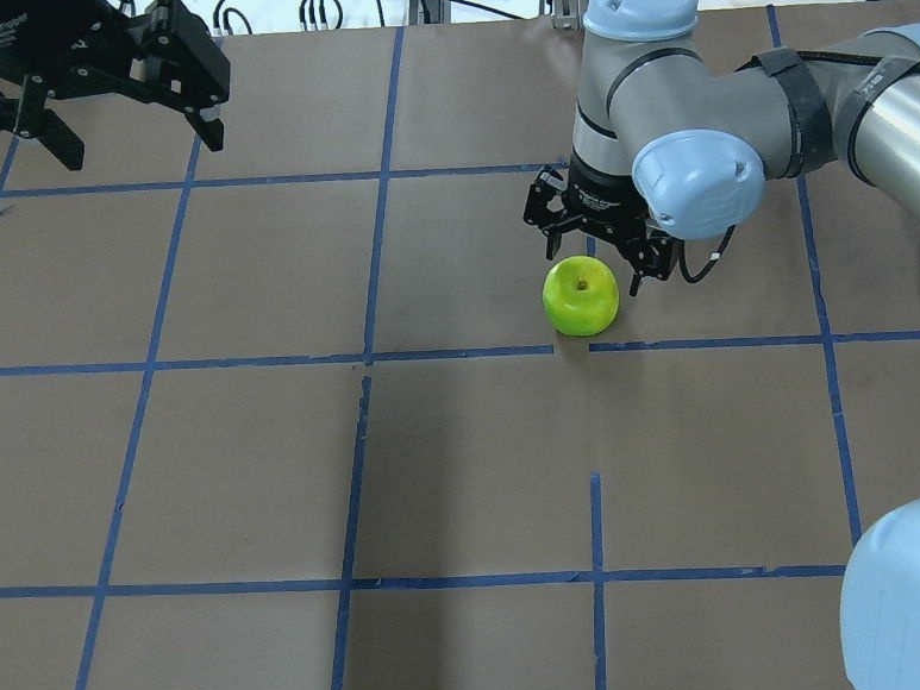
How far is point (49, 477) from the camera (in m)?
0.863
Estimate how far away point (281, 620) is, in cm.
78.4
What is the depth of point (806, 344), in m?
0.870
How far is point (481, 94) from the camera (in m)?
1.038
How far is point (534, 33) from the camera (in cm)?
107.2
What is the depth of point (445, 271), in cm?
93.8
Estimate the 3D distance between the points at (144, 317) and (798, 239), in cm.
73.8
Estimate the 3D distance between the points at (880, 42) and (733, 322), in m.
0.388
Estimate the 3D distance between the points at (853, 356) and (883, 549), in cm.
64.0
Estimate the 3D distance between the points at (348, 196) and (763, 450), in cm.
56.0
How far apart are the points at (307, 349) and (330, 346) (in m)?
0.025
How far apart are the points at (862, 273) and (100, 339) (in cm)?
84.1
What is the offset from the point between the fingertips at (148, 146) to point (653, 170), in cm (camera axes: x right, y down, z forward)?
32.5, 1.7, -0.6
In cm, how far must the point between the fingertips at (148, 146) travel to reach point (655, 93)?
32.9
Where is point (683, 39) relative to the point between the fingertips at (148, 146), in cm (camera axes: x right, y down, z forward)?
34.9, -8.0, 2.9
